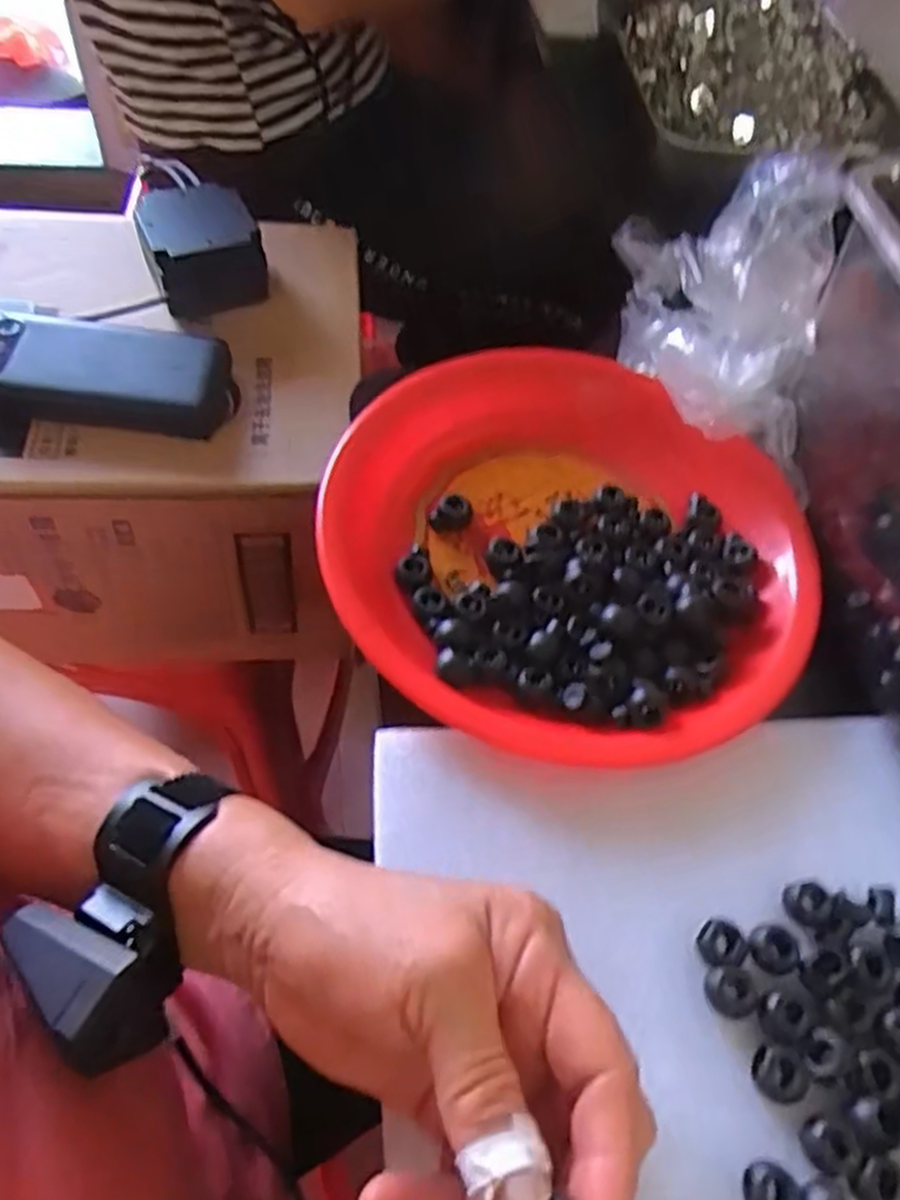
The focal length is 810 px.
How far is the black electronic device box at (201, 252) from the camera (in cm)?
58.0
